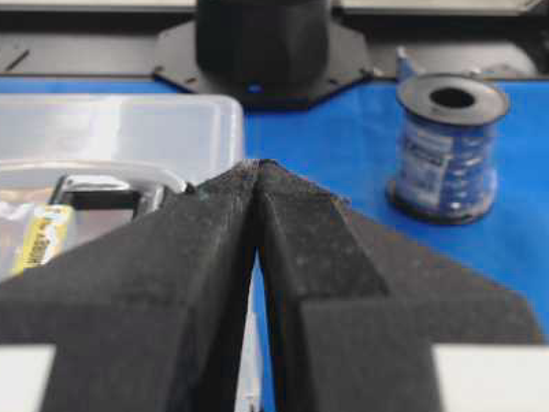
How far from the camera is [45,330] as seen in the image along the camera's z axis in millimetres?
62

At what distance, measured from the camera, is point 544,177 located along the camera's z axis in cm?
68.2

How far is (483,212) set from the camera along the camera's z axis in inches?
5.34

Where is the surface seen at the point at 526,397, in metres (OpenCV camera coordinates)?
(0.016, 0.012, 0.056)

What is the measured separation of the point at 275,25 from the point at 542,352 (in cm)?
70.1

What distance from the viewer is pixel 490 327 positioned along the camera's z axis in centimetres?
6.3

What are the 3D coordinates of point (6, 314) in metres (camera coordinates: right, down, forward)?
(-0.020, 0.008, 0.064)

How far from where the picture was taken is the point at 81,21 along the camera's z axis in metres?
0.894

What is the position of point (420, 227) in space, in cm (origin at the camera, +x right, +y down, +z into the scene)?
(10.3, 1.5, 61.9)

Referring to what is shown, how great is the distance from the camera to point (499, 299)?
0.217 feet

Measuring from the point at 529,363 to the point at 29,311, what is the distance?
35mm

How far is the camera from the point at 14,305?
0.065 m

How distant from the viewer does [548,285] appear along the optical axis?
0.113 metres

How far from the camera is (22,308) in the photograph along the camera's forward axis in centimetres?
6.5
